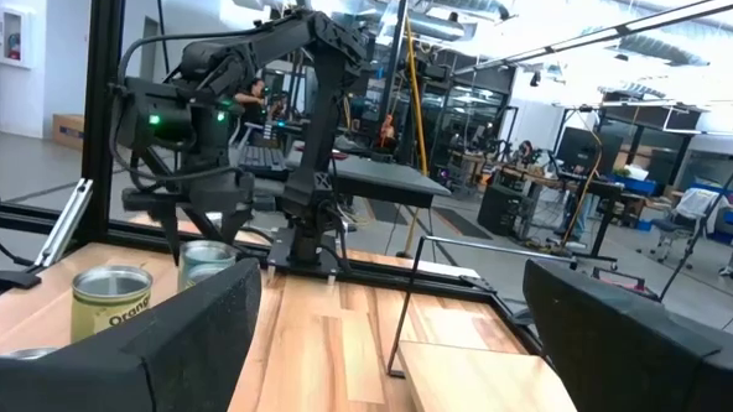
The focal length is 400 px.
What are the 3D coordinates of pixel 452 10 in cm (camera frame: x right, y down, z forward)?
(100.2, -228.2, 466.6)

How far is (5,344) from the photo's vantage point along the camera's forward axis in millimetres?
399

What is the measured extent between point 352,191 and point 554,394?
0.740 meters

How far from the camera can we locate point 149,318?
0.069 metres

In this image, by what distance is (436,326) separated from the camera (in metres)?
0.636

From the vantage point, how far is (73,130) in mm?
4529

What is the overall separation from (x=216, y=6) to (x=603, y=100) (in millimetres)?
4844

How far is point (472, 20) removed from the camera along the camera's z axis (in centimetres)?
474.6

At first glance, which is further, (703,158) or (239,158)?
(703,158)

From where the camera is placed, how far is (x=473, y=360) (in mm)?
485

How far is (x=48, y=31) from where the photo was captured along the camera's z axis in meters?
4.286

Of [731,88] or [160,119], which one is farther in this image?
[731,88]

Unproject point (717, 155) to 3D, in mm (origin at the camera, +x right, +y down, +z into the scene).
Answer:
(4149, -601, 4757)

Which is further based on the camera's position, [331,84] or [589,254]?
[589,254]

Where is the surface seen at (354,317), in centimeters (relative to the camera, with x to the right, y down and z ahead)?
(-1.8, 16.8, 60.6)

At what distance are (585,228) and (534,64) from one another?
2.074 metres

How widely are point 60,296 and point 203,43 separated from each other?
0.362m

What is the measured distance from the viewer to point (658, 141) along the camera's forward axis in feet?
16.091

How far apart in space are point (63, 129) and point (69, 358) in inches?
225.64

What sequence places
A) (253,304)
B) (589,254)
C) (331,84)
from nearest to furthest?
(253,304)
(331,84)
(589,254)

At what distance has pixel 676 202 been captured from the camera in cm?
494.8

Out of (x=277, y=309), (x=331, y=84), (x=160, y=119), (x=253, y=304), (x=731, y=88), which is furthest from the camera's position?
(x=731, y=88)

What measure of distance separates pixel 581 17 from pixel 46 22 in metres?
5.640
